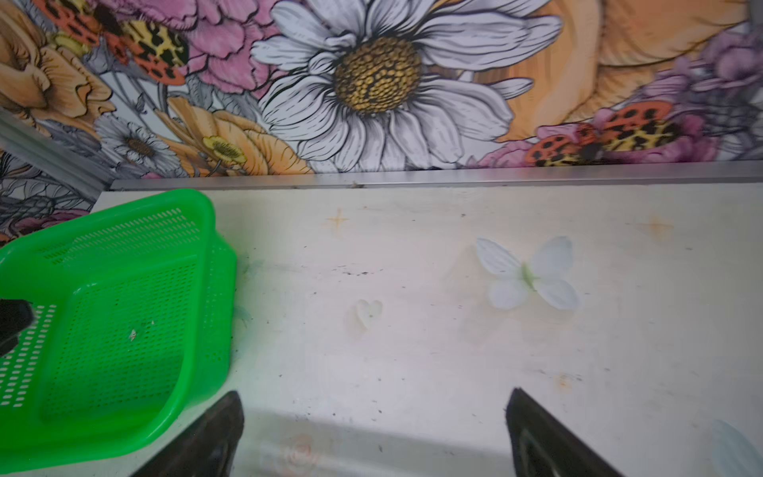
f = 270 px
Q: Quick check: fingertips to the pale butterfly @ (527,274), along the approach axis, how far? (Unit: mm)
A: Roughly 197mm ahead of the tips.
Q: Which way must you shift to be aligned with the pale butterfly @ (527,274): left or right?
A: Easy: right.
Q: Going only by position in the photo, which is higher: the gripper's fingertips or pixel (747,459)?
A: The gripper's fingertips are higher in the photo.
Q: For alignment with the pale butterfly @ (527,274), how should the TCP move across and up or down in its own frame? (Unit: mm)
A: You'd move 177mm right and 71mm down.
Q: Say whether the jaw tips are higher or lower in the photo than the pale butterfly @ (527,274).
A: The jaw tips are lower in the photo.
